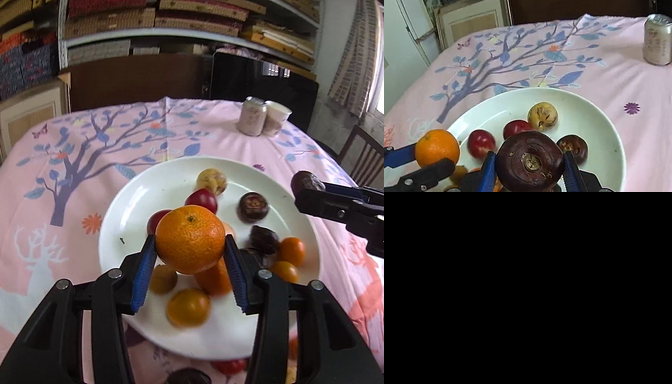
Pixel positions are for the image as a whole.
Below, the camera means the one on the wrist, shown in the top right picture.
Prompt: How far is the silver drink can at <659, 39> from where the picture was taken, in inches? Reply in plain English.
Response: The camera sees the silver drink can at <659, 39> at a depth of 11.7in.

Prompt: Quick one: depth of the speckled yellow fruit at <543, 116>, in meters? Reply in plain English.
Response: The distance from the camera to the speckled yellow fruit at <543, 116> is 0.258m.

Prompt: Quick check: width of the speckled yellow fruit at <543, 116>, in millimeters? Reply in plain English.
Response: The breadth of the speckled yellow fruit at <543, 116> is about 40mm.

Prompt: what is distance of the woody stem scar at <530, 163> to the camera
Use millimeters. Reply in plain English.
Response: The woody stem scar at <530, 163> has a depth from the camera of 110mm.

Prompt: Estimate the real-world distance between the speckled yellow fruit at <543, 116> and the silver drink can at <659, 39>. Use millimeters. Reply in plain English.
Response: From the speckled yellow fruit at <543, 116> to the silver drink can at <659, 39> it is 266mm.

